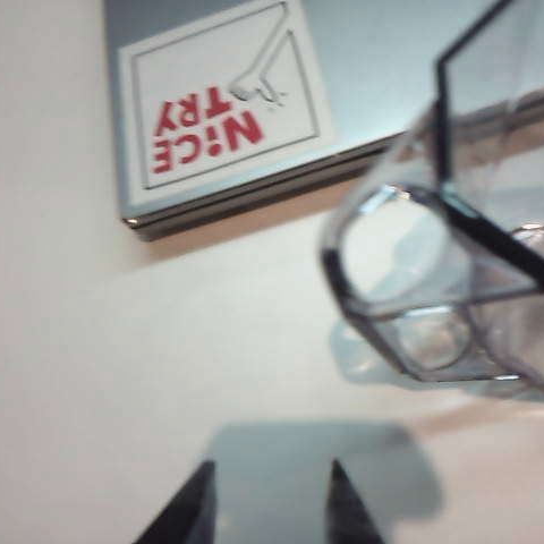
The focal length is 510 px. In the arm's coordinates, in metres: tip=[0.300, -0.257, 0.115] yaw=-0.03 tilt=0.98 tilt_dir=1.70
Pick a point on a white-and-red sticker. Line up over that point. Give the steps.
White-and-red sticker: at (223, 93)
Spot straight below the gripper: (353, 502)
Offset right in the image ≈ -0.051 m
Offset up in the image ≈ 0.161 m
Image right, in the arm's axes = (cos(yaw), sin(yaw)) = (cos(-0.03), sin(-0.03)) = (1.000, -0.030)
Image up, in the arm's axes = (-sin(yaw), cos(yaw)) = (0.030, 1.000)
Move = offset right × image right + offset up × image up = -0.051 × (1.000, -0.030) + 0.161 × (0.030, 1.000) = (-0.046, 0.163) m
New position = tip + move = (0.300, -0.257) + (-0.046, 0.163) = (0.254, -0.094) m
Distance to move = √((-0.046)² + 0.163²) = 0.169 m
Lined up to begin with (within 0.02 m)? 0.169 ≥ 0.02, so no
